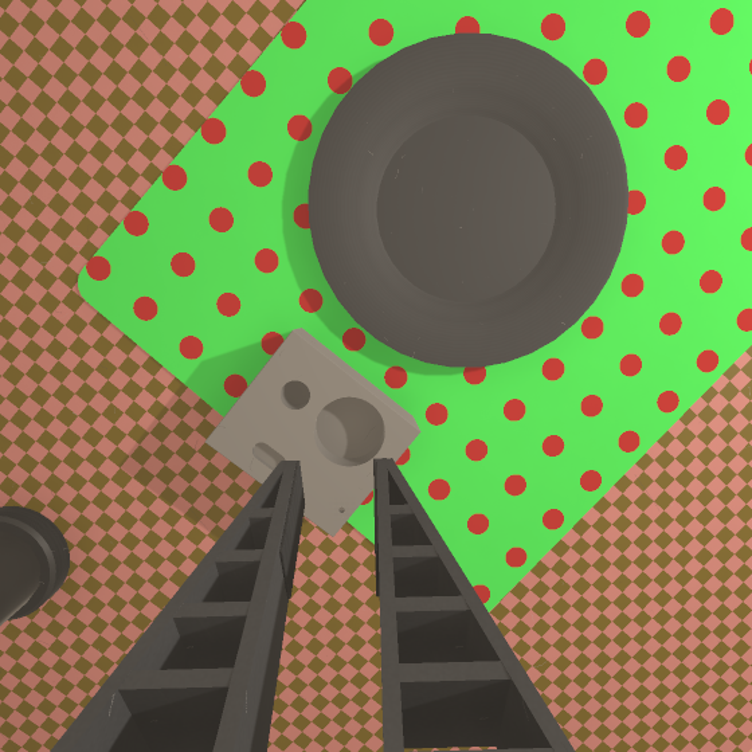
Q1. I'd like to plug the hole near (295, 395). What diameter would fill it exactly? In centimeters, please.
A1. 2

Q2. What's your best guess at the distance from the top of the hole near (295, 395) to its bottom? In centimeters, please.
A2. 2

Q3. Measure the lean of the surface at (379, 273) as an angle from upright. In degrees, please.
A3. 73

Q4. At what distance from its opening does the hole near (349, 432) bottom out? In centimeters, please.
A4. 2

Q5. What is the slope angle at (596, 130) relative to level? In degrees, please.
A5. 10

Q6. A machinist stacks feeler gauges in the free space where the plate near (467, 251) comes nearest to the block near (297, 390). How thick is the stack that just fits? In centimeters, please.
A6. 3

